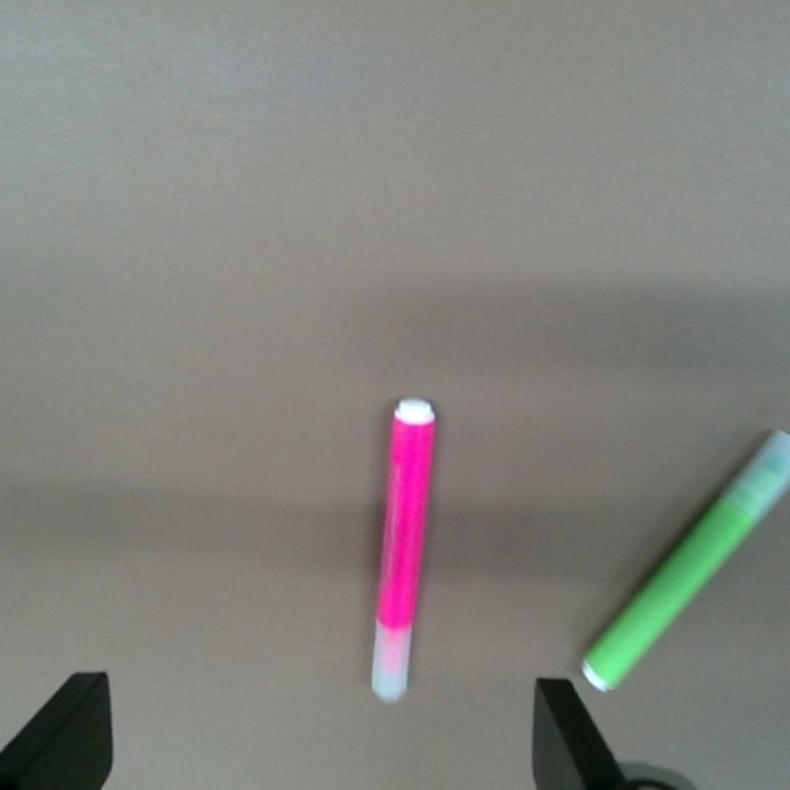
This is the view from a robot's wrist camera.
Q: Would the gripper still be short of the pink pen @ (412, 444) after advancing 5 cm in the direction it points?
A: yes
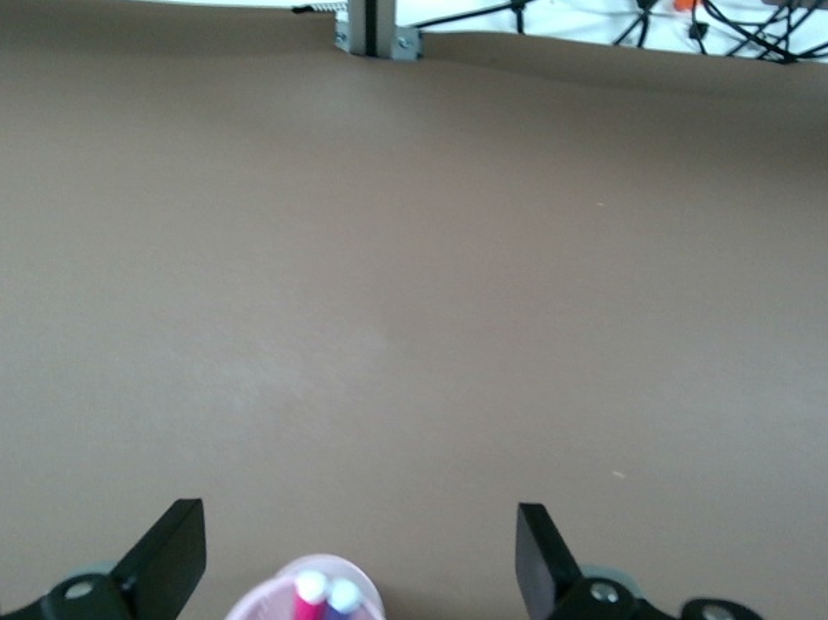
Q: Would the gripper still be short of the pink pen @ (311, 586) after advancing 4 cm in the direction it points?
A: yes
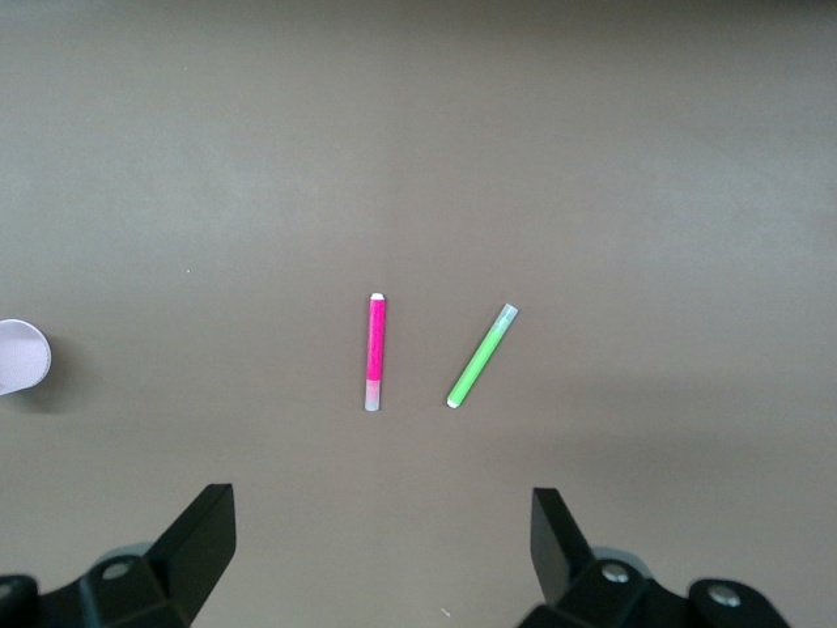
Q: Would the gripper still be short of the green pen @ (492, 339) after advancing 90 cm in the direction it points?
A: no
